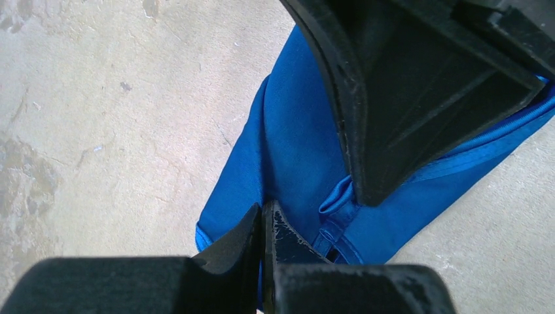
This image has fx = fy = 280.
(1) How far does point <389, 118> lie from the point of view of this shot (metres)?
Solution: 0.099
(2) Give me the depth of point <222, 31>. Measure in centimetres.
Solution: 18.1
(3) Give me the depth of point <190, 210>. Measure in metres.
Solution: 0.193
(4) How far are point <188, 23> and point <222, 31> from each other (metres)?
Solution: 0.027
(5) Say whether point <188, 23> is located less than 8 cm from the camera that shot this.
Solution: no
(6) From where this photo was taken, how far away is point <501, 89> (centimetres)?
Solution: 9.4
